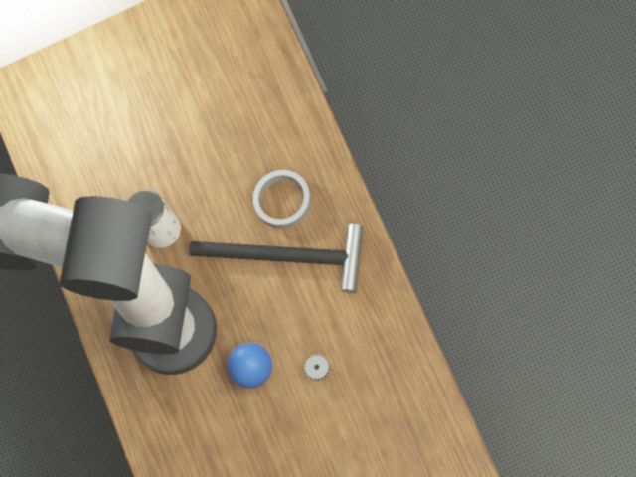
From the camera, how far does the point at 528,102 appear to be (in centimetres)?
379.7

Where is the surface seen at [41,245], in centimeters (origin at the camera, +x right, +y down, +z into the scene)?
(-39.0, 1.0, 262.9)

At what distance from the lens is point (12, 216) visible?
2.699 m

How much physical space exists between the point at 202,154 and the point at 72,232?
607mm

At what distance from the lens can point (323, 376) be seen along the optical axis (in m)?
2.967

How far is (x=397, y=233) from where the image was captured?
376.4cm

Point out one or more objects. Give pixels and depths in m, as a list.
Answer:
- gear (320,371): 2.970 m

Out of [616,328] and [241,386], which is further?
[616,328]

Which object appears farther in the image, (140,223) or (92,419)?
(92,419)

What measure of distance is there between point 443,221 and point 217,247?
2.700ft

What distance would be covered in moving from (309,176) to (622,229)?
86.8cm

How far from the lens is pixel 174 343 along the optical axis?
2.860m

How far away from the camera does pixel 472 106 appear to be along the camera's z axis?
3815 millimetres

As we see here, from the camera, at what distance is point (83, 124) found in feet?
10.430

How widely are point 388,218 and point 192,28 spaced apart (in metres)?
0.752

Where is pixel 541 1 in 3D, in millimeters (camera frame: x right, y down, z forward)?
(461, -490, 3856)

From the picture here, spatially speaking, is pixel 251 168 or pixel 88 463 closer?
pixel 251 168

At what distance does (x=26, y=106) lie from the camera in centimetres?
320.7
